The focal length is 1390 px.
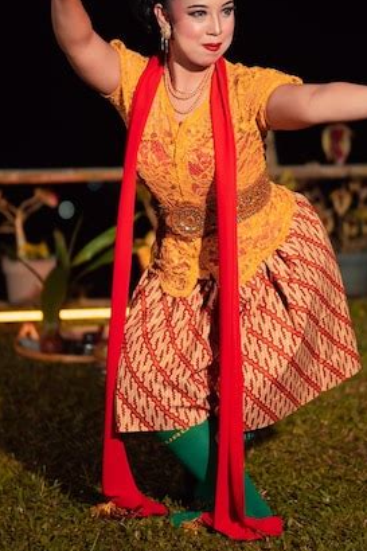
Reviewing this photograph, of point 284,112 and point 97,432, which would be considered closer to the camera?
point 284,112

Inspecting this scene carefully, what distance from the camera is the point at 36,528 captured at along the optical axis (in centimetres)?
382

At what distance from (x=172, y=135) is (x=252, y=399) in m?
0.71

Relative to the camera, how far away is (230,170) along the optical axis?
3.51 m

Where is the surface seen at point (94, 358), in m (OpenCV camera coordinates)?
(-0.38, 0.35, 5.92)

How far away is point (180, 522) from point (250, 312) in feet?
2.00

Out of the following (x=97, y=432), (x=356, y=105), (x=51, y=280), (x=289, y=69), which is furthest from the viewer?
(x=289, y=69)

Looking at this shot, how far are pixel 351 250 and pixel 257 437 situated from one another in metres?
2.97

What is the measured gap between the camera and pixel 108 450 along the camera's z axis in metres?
3.77

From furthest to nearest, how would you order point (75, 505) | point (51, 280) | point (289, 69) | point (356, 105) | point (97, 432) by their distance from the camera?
point (289, 69) → point (51, 280) → point (97, 432) → point (75, 505) → point (356, 105)

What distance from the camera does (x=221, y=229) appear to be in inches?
139

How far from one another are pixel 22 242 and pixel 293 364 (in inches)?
154

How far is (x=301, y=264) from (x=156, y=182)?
45 centimetres

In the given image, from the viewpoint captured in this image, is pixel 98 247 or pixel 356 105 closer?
pixel 356 105

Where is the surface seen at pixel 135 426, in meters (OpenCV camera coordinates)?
(-0.13, 0.39, 3.65)

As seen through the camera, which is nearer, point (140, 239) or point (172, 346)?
point (172, 346)

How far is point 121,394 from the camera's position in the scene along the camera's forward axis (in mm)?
3685

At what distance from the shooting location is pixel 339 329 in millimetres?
3812

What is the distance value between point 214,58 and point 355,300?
392cm

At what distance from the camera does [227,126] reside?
138 inches

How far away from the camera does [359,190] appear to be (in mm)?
7692

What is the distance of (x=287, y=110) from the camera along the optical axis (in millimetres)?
3461

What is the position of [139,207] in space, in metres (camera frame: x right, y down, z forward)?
(-0.25, -0.39, 7.97)
